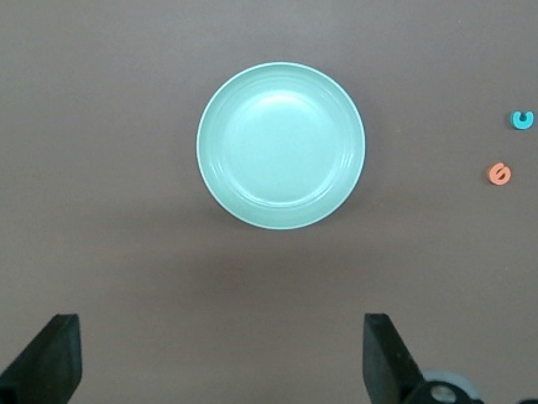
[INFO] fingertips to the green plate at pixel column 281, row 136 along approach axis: 0.42 metres
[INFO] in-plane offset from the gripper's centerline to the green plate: Right: 0.04 metres, up: 0.03 metres
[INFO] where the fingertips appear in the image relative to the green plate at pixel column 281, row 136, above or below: Below
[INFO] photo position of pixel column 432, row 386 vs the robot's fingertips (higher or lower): Lower
